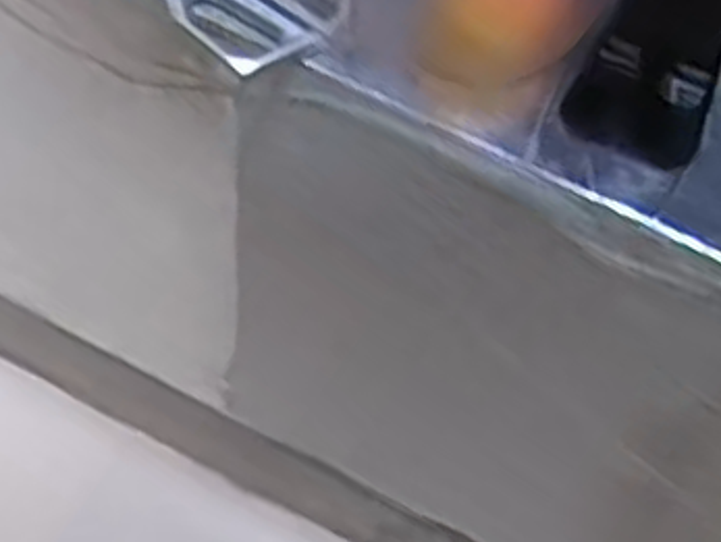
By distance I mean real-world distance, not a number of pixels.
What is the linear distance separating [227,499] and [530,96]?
0.767 m

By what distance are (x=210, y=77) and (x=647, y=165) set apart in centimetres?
25.7

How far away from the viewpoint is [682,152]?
66.2 centimetres

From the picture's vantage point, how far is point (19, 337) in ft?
4.365

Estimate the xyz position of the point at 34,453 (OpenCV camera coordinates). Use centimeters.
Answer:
(-36.5, 20.4, 130.5)

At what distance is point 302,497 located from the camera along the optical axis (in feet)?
4.303

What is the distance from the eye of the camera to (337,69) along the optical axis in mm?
670

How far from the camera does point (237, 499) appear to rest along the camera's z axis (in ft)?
4.302

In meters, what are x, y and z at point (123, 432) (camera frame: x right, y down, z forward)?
(-0.263, 0.179, 1.302)

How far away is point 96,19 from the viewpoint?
73.2 cm

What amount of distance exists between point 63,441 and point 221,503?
0.625 feet

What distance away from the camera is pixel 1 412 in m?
1.332

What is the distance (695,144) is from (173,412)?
2.536 ft

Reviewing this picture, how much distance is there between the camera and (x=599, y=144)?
0.665 meters

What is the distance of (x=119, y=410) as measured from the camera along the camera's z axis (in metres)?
1.302

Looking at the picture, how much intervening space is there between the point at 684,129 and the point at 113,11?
336mm

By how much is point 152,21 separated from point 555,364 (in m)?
0.806

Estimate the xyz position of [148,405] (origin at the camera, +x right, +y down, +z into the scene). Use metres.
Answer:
(-0.233, 0.148, 1.295)
